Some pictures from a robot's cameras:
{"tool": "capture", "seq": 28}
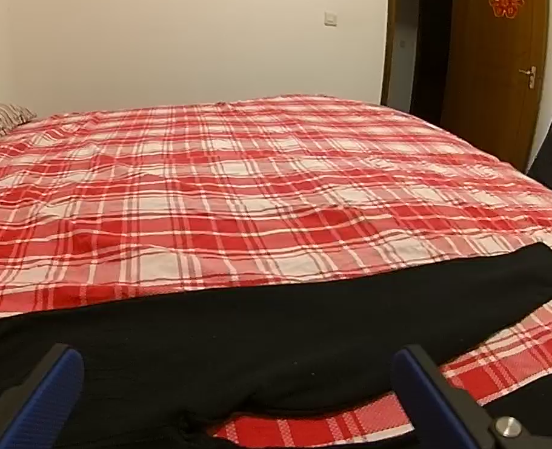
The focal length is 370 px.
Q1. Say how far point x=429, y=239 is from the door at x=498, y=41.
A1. Around 260.1 cm

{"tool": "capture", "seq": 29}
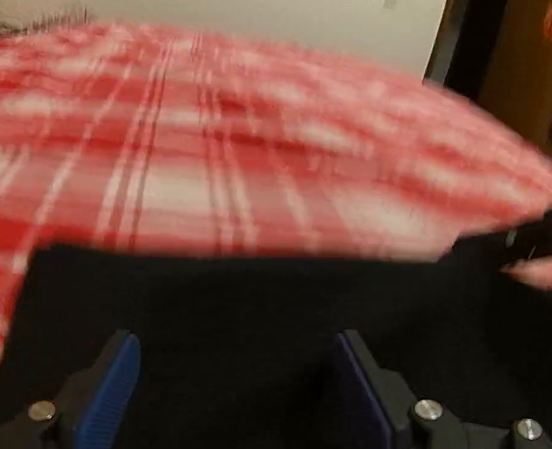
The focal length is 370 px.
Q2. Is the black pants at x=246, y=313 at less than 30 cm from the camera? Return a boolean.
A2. True

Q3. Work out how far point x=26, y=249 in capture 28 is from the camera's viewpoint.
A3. Around 41.0 cm

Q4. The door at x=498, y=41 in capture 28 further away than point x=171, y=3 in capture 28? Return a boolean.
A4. True

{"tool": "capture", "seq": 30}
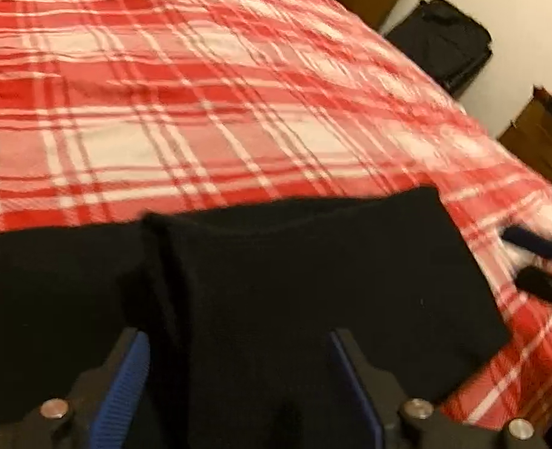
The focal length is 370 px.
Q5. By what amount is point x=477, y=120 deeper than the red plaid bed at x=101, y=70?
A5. Around 175.0 cm

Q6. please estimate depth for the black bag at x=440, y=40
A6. Around 195.6 cm

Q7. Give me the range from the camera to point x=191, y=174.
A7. Around 22.4 cm

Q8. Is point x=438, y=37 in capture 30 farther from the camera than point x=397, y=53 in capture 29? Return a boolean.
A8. False

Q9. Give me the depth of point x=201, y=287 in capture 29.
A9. Around 14.7 cm

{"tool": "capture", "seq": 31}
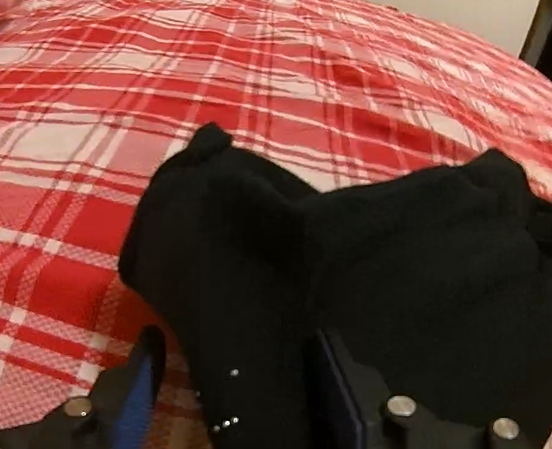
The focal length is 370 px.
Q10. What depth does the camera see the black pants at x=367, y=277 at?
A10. Around 12.8 cm

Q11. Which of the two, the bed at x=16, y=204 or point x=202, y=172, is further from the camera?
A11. The bed at x=16, y=204

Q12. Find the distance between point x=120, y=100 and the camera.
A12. Around 25.0 cm

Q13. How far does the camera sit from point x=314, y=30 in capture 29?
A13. Around 209.2 cm

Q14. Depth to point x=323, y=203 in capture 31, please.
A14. Around 13.0 cm

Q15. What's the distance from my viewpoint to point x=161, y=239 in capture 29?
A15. Around 19.3 cm

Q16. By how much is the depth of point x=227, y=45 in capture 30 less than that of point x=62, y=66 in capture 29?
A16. 6.2 cm

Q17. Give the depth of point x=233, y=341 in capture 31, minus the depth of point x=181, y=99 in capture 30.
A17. -18.0 cm

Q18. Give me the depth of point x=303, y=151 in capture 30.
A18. Around 28.6 cm

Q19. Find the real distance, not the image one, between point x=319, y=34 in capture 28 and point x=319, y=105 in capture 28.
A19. Around 107.9 cm

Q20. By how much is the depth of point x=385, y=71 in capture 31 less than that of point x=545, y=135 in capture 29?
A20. 174.6 cm

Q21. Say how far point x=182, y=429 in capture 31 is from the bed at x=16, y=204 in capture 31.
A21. Around 14.0 cm

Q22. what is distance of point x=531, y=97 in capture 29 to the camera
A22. Around 227.9 cm

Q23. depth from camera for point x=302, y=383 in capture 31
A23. Around 9.4 cm

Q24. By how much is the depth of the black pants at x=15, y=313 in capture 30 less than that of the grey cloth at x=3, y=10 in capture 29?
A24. 54.0 cm

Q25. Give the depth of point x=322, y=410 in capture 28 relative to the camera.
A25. Around 25.5 cm

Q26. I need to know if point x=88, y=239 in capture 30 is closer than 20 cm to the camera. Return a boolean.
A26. True

